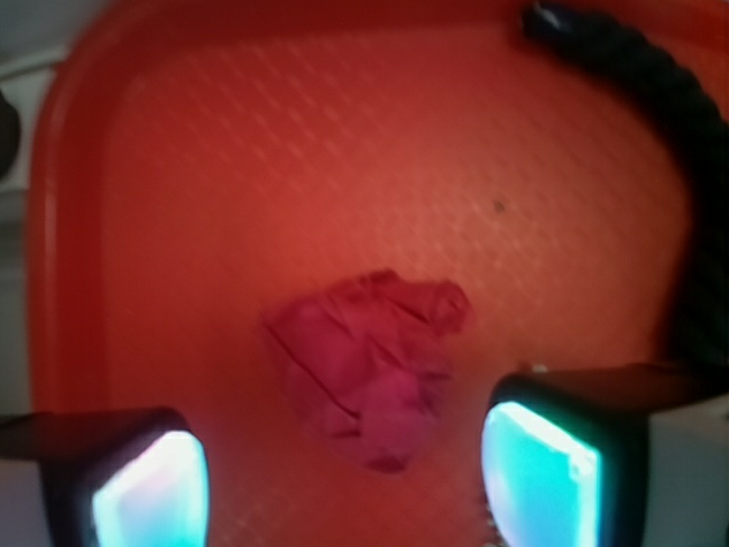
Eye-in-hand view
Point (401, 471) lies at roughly 12.5 centimeters from the camera.
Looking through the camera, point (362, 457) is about 12.5 centimeters away.
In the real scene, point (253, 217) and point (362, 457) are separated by 8.8 centimeters, point to point.
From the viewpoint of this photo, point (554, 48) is 11.9 centimeters away.
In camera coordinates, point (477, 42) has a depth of 12.0 centimeters.
